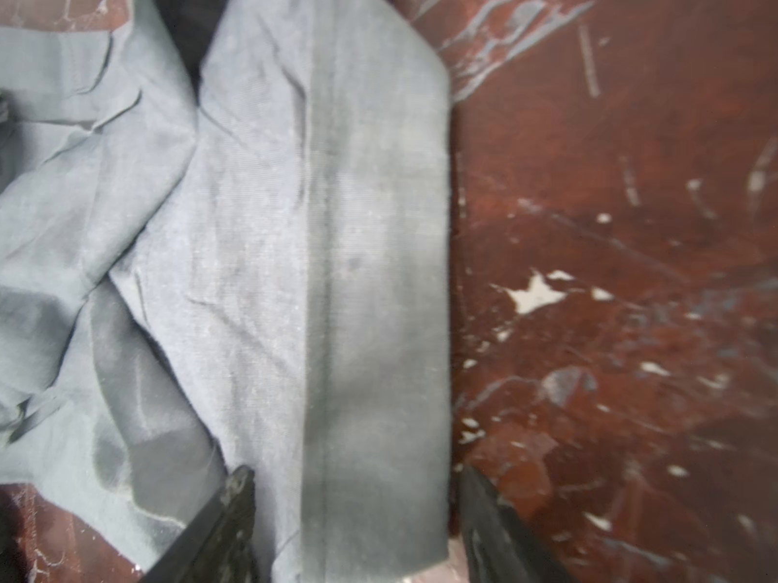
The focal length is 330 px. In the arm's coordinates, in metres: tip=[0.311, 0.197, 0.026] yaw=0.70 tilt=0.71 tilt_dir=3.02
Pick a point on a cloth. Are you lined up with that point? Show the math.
Cloth: at (171, 264)
Going straight down, the gripper lands at: (377, 454)
Error right in the picture ≈ -0.078 m
Error up in the picture ≈ 0.062 m
Picture right, in the arm's axes = (cos(yaw), sin(yaw)) = (cos(0.70), sin(0.70)) = (0.765, 0.644)
Picture up, in the arm's axes = (-sin(yaw), cos(yaw)) = (-0.644, 0.765)
Move = error right × picture right + error up × picture up = -0.078 × (0.765, 0.644) + 0.062 × (-0.644, 0.765) = (-0.100, -0.003) m
New position = tip + move = (0.311, 0.197) + (-0.100, -0.003) = (0.211, 0.194) m
Distance to move = √((-0.100)² + (-0.003)²) = 0.100 m
Lined up (within 0.02 m)? 0.100 ≥ 0.02, so no
